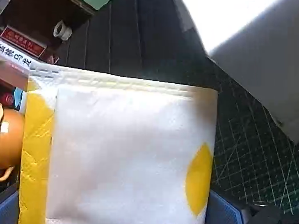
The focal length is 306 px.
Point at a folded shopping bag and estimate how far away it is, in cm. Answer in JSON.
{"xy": [125, 153], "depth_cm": 11.1}
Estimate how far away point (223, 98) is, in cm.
23.6
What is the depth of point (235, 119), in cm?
21.9
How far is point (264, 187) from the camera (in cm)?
17.8
